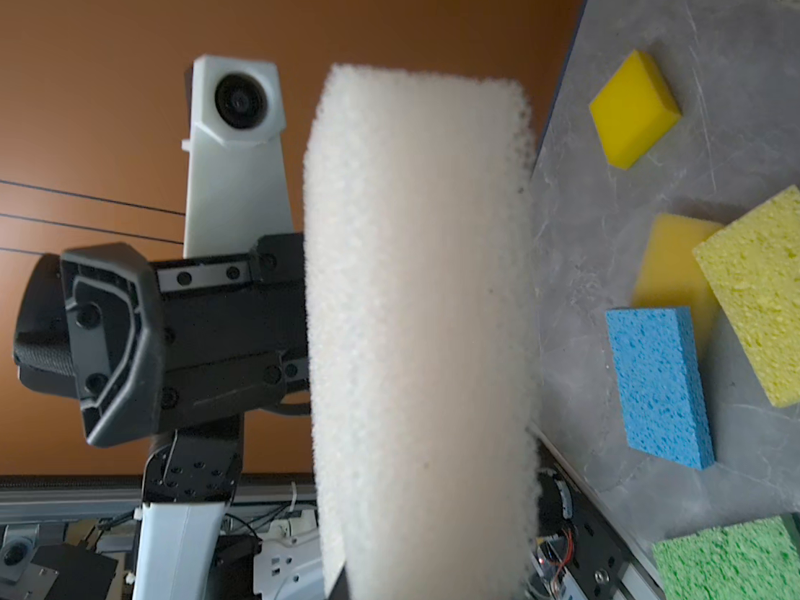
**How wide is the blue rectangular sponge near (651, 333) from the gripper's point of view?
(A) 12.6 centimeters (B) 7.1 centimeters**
B

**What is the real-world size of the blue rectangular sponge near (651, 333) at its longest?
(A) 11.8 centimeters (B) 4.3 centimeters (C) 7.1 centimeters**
A

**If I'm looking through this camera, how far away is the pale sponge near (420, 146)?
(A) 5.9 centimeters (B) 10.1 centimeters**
A

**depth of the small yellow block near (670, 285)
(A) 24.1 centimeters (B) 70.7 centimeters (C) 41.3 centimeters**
C

